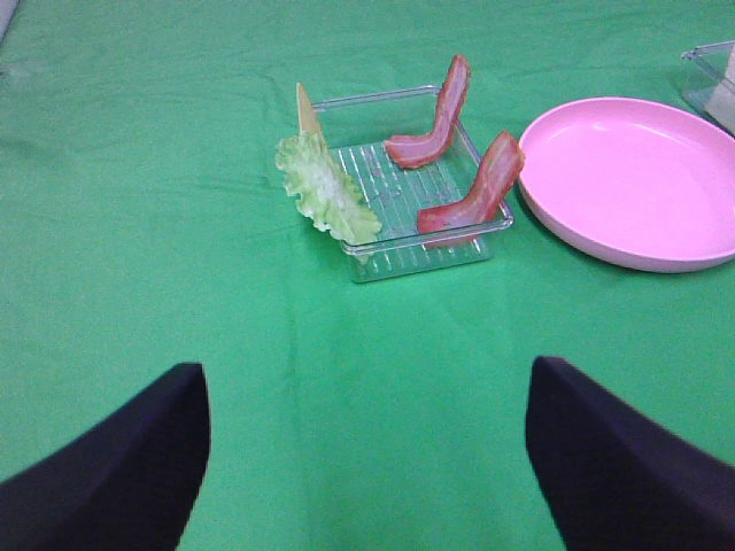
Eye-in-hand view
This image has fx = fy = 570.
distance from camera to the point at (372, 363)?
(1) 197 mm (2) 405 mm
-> (2) 405 mm
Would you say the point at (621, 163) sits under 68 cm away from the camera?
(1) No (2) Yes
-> (2) Yes
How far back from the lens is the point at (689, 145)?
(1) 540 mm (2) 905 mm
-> (1) 540 mm
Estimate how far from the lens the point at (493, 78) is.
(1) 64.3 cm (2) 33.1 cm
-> (1) 64.3 cm
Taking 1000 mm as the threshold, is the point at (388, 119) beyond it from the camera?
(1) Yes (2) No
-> (2) No
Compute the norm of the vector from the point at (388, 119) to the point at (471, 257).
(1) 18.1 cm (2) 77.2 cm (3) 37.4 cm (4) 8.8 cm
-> (1) 18.1 cm
